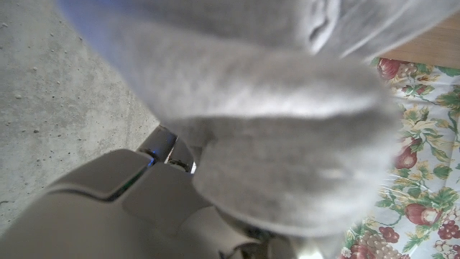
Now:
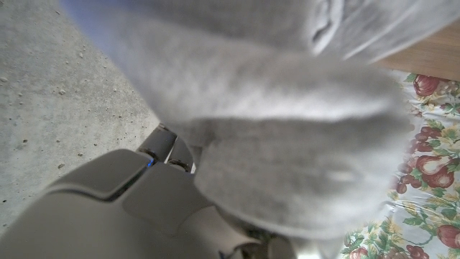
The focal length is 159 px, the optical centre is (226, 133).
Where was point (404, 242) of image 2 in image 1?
[376, 225]
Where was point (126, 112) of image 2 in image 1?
[47, 125]
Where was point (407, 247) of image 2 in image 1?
[380, 228]
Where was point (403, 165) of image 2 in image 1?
hidden
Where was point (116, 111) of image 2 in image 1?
[26, 125]
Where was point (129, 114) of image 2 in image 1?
[53, 126]
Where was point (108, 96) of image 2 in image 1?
[5, 106]
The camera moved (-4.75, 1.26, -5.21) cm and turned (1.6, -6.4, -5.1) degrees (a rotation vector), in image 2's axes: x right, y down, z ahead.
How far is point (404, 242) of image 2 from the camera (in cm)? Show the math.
Same point in image 1: (376, 225)
Lens distortion: small, but non-square pixels can throw off triangulation
Estimated depth ≈ 49.3 cm
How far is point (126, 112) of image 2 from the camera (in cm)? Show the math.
Same point in image 1: (47, 125)
Lens distortion: small
With the camera's turn undone = (47, 125) rotated by (-1.6, 6.4, 5.1) degrees = (84, 117)
Parallax in x = 84 - 126 = -42 px
Pixels from centre = 84 - 226 = -142 px
Depth = (focal length × move right - pixels from centre × move ahead) / parallax = (159 × (-4.75) - (-142) × (-5.21)) / (-42) = (-755.25 - 739.82) / (-42) = -1495.07 / (-42) = 35.6 cm
